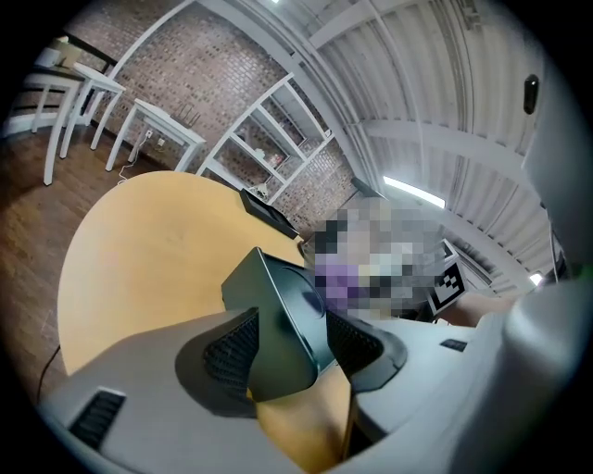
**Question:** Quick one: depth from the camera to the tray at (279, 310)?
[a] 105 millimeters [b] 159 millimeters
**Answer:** [a] 105 millimeters

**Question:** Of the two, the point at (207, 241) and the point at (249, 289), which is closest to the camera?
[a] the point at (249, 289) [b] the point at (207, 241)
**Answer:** [a] the point at (249, 289)

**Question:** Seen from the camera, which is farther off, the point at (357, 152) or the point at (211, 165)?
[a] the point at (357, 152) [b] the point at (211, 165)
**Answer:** [a] the point at (357, 152)

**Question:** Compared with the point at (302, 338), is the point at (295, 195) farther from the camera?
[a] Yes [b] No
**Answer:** [a] Yes

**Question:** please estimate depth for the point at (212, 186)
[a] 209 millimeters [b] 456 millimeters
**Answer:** [b] 456 millimeters

